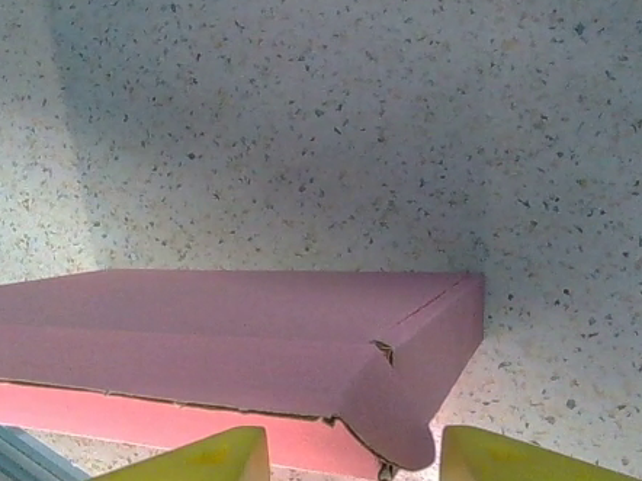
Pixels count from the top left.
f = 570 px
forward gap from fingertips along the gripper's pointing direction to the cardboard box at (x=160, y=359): 1.4 in
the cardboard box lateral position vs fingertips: 1.7 in to the left
